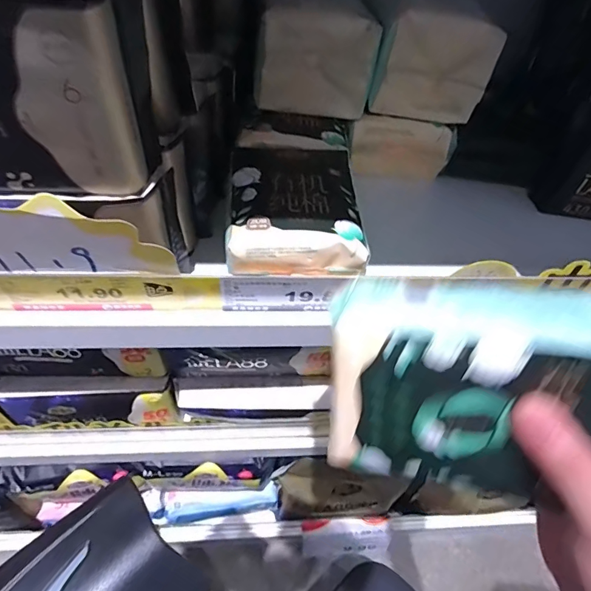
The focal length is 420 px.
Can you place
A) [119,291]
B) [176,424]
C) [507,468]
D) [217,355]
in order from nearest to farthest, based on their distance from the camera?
[507,468], [119,291], [217,355], [176,424]

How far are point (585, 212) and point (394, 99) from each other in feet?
0.660

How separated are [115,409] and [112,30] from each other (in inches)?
14.32

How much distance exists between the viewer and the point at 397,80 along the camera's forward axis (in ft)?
1.138

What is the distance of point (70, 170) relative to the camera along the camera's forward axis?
0.675 feet

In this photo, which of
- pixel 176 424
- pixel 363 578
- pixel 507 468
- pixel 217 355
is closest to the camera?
pixel 507 468

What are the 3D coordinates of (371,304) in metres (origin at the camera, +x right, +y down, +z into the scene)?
(0.033, 0.004, 0.186)

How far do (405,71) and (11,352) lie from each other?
0.425 meters

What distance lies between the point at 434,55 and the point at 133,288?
28.7 cm

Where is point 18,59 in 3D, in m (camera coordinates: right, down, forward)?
(-0.106, -0.090, 0.162)

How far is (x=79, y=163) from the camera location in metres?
0.203

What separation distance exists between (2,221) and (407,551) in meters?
0.895

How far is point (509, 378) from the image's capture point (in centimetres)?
17.1

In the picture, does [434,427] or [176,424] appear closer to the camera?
[434,427]

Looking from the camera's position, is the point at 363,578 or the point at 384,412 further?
the point at 363,578

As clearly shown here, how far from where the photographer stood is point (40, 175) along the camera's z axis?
20.7 centimetres

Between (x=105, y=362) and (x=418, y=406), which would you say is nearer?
(x=418, y=406)

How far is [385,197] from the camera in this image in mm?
396

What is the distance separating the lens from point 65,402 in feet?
1.366

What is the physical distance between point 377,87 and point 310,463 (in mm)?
440

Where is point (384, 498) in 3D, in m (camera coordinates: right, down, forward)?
(0.125, 0.288, 0.598)

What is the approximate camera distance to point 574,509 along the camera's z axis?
16.6 centimetres

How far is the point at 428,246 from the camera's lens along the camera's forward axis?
0.389 meters
